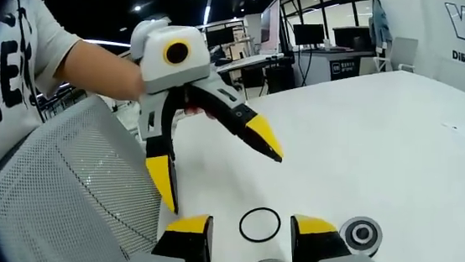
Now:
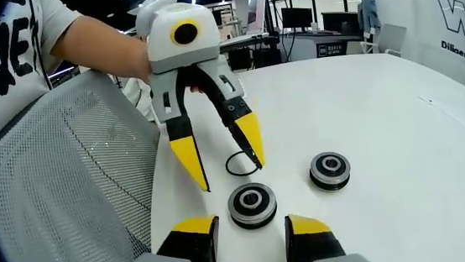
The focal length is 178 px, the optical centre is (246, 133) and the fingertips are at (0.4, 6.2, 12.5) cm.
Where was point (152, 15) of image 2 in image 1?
[145, 37]
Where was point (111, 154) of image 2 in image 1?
[112, 188]
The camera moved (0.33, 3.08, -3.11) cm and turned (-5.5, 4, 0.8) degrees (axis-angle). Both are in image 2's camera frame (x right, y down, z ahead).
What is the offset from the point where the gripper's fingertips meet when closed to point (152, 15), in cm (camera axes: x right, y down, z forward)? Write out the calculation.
In image 1: (145, 37)
Lens distortion: too large to triangulate
Estimated depth ≈ 13.2 cm
Right of the camera ≈ -9.5 cm
Down from the camera ≈ -12.0 cm
From the fingertips = (right, down, depth) - fingertips = (-9.5, -12.0, 13.2) - (0.4, 6.2, 12.5) = (-9.9, -18.2, 0.7) cm
Would closing now pinch that exact spot? no
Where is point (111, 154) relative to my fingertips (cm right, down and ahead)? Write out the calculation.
In image 1: (112, 188)
Lens distortion: too large to triangulate
Estimated depth ≈ 19.5 cm
Right of the camera ≈ -18.8 cm
Down from the camera ≈ 2.8 cm
From the fingertips = (right, down, depth) - fingertips = (-18.8, 2.8, 19.5) - (0.4, 6.2, 12.5) = (-19.2, -3.4, 7.0) cm
Would closing now pinch that exact spot? no
